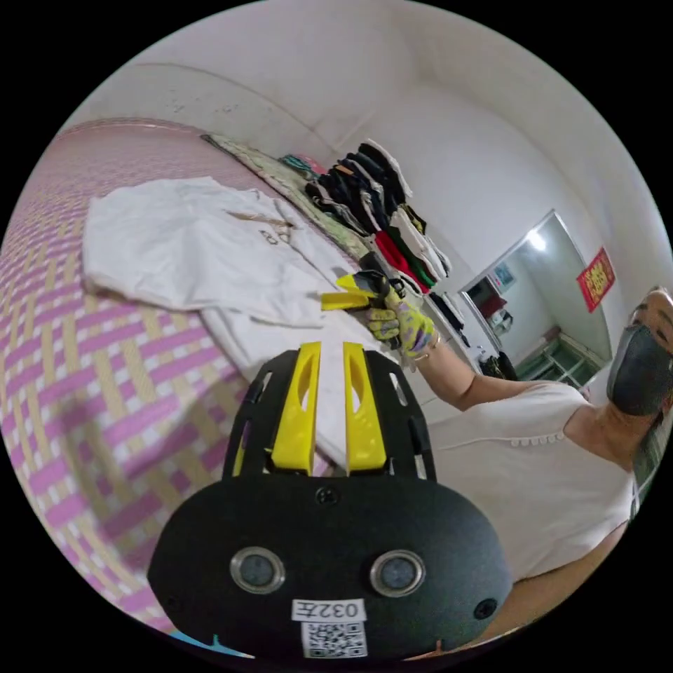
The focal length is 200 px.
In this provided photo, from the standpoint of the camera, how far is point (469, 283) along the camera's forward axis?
172.5cm

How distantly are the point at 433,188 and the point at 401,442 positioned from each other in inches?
95.51

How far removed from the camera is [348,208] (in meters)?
0.91

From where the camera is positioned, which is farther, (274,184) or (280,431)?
(274,184)

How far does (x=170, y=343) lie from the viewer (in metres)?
0.15

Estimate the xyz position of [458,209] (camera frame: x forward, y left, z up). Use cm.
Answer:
(151.6, -121.2, 137.1)

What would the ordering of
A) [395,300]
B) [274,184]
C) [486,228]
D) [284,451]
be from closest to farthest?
[284,451] → [395,300] → [274,184] → [486,228]

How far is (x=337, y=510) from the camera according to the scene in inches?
1.67

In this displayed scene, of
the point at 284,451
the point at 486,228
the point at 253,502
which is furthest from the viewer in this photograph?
the point at 486,228

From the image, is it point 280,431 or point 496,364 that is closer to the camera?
point 280,431

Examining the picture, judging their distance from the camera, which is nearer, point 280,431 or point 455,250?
point 280,431

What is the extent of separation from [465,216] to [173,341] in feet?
7.74

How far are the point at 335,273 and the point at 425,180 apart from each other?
6.847 feet

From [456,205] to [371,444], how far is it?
7.745 ft

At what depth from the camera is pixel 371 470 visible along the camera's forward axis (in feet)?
0.20

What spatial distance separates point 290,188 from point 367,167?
432 mm

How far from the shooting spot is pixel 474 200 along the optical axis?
1.39 metres

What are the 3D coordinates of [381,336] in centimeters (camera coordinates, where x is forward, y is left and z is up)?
(40.4, -8.6, 1.6)

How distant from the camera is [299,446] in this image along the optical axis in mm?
65

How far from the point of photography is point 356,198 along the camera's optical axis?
0.89m

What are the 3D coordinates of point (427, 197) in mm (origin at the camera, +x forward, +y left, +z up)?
(1604, -927, 1530)

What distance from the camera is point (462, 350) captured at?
1557 mm

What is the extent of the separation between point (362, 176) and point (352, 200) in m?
0.15
